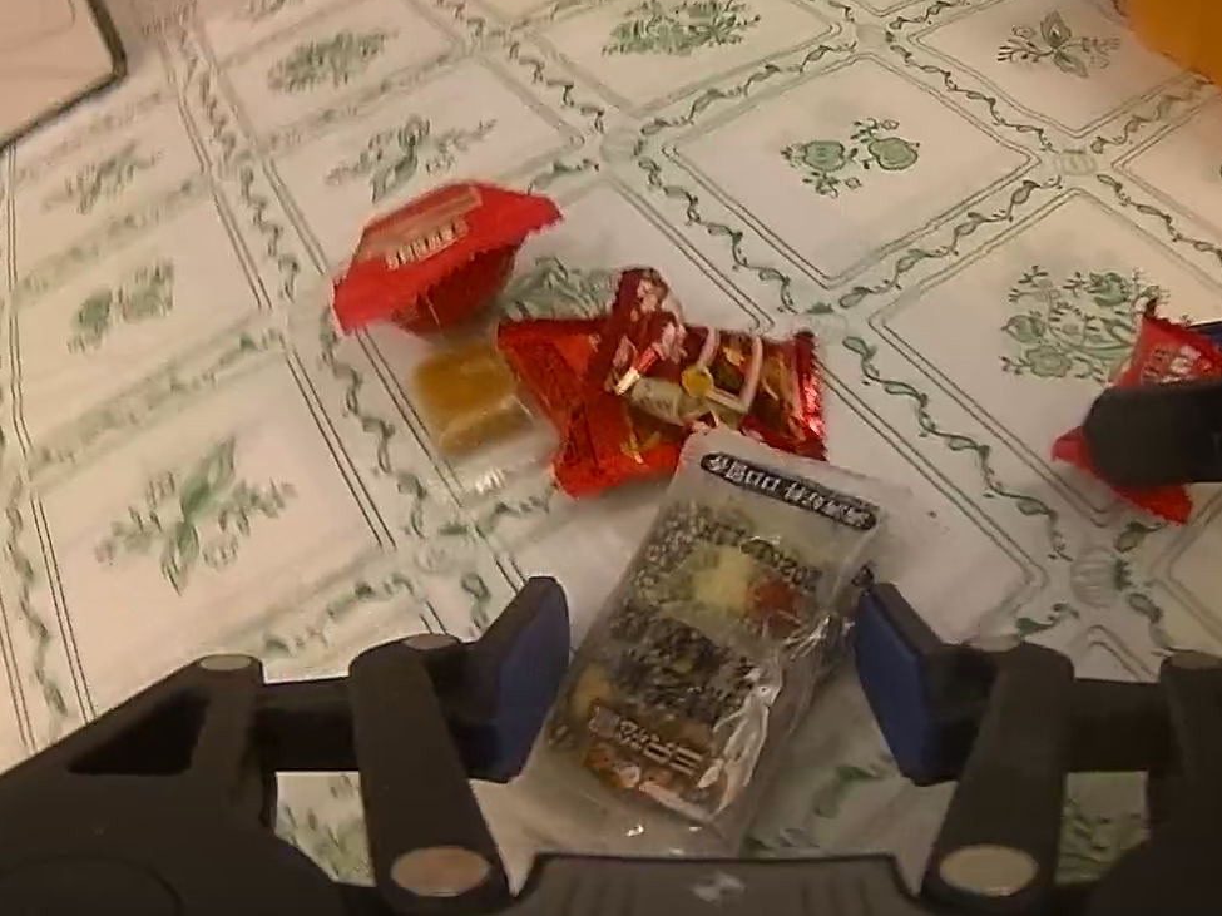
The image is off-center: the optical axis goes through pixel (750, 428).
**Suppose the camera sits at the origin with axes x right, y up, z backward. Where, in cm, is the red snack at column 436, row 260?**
(-6.0, 2.5, -19.3)

